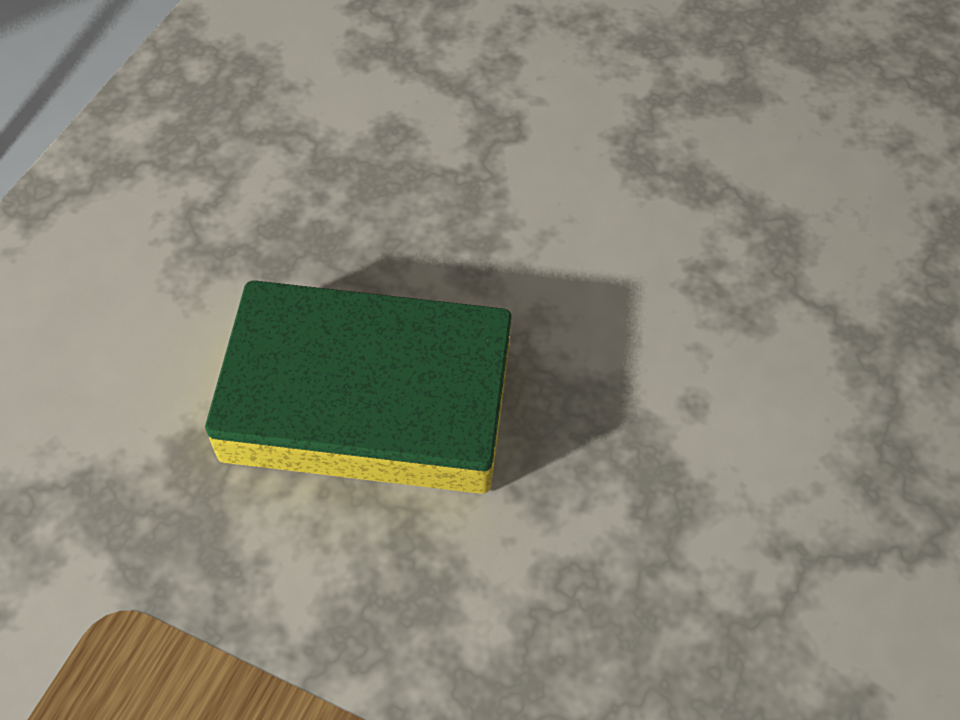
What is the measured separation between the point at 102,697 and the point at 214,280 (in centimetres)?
16.4

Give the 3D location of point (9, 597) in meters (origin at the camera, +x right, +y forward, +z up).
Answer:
(-0.158, 0.378, -0.080)

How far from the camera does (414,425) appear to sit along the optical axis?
0.386m

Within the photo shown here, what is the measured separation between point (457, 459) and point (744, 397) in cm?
11.7

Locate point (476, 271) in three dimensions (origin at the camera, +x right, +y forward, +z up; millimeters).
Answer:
(-1, 451, 35)

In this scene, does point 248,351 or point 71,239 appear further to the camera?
point 71,239

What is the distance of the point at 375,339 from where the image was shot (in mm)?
403

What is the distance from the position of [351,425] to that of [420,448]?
0.025 metres

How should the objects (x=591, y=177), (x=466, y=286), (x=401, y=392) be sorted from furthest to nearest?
(x=591, y=177) → (x=466, y=286) → (x=401, y=392)

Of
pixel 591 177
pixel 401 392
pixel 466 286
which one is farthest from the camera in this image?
pixel 591 177

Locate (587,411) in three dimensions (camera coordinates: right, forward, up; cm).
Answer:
(4.0, 41.9, -1.9)

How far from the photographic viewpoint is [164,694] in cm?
36.2

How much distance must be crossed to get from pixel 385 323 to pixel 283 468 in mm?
63

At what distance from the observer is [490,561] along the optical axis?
38.7cm

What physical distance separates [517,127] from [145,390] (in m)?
0.194

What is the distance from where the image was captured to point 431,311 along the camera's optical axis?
410 millimetres

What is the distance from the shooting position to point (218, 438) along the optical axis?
38.6 centimetres

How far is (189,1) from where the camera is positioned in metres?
0.528

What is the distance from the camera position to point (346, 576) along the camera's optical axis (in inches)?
15.11

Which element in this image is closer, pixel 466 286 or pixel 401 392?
pixel 401 392

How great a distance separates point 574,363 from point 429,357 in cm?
6.1

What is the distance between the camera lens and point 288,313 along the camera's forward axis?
408mm
